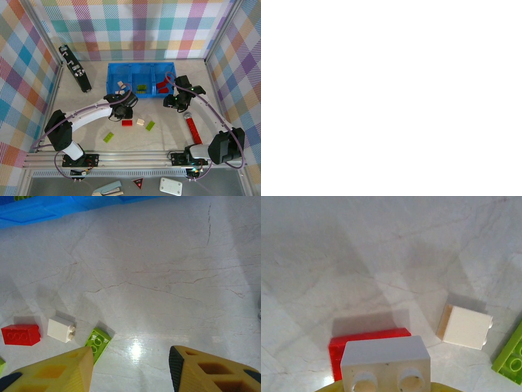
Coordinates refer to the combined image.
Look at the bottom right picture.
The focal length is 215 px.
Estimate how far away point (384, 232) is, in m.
0.17
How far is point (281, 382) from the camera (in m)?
0.18
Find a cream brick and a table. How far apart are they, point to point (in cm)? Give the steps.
Cream brick: at (385, 358), depth: about 7.9 cm
Table: at (298, 264), depth: about 16.6 cm
Offset across the image: about 8.7 cm
Depth offset = 16.6 - 7.9 = 8.7 cm
Total distance = sqrt(offset across the image^2 + depth offset^2) = sqrt(8.7^2 + 8.7^2) = 12.3 cm
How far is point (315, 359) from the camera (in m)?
0.18
